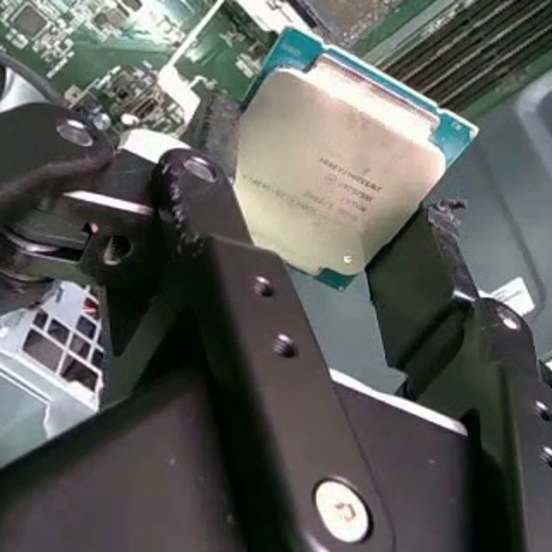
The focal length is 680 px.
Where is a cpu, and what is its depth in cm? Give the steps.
Location: (344, 176)
Edge pixels: (241, 114), (413, 212)
Apparent size = √((413 - 241)² + (212 - 114)²) = 198 px
Physical size ≈ 4.3 cm
Distance from the camera = focal length · physical size / apparent size = 680 · 4.3 / 198 = 14.8 cm
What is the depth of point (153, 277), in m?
0.110
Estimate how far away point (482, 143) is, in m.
0.299
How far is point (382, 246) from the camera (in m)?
0.153
